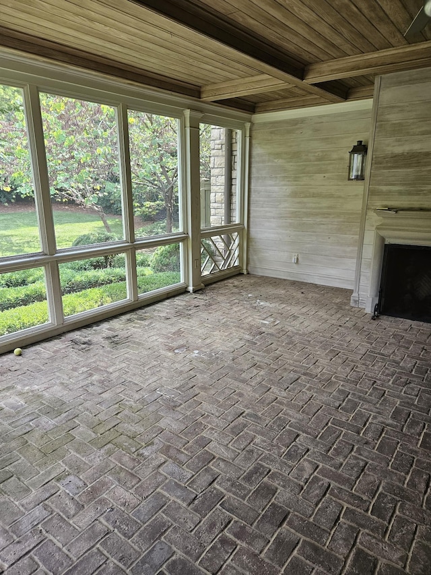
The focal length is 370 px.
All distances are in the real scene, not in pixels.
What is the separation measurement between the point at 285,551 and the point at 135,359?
216cm

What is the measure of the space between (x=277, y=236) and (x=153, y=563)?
542cm

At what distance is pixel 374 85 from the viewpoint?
426cm

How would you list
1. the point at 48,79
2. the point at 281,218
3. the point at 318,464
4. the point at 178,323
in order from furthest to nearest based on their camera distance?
1. the point at 281,218
2. the point at 178,323
3. the point at 48,79
4. the point at 318,464

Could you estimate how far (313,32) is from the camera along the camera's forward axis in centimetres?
307

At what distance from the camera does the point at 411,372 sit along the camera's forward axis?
127 inches

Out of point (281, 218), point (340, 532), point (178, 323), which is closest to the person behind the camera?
point (340, 532)

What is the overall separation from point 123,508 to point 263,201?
5429 mm

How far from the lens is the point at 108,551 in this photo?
65.0 inches

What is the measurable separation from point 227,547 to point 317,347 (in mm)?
2336

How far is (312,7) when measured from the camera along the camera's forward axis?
8.73 feet

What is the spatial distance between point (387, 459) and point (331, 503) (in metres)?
0.53

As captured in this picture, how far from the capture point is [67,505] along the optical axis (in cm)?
190

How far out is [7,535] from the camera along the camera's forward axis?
173 centimetres

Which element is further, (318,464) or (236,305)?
(236,305)

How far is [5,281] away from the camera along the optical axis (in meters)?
3.54

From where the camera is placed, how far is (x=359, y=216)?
5523 millimetres

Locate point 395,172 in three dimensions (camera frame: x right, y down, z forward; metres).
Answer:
(2.11, -1.35, 4.33)

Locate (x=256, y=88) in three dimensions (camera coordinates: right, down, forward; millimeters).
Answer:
(493, -2363, 4395)

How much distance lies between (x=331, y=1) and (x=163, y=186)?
2.95 m

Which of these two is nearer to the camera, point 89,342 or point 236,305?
point 89,342

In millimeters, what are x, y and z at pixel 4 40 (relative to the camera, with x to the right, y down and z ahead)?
(-1738, -2029, 3041)

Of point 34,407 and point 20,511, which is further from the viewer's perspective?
point 34,407
